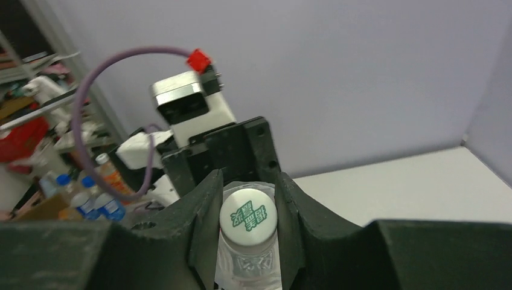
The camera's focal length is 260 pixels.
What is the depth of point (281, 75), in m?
0.666
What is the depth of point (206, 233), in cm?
9.8
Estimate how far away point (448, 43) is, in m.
0.651
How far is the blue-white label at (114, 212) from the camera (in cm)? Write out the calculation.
Physical span ≈ 6.4 cm
Endpoints: (106, 204), (121, 219)
Span in pixels = √((121 − 106)² + (219 − 204)²) = 21 px
Distance = focal length × physical span / span in pixels = 260 × 6.4 / 21 = 79.2 cm
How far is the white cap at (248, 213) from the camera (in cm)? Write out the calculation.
Physical span ≈ 2.8 cm
Endpoints: (248, 188), (248, 246)
Span in pixels = 246 − 188 = 58 px
Distance = focal length × physical span / span in pixels = 260 × 2.8 / 58 = 12.6 cm
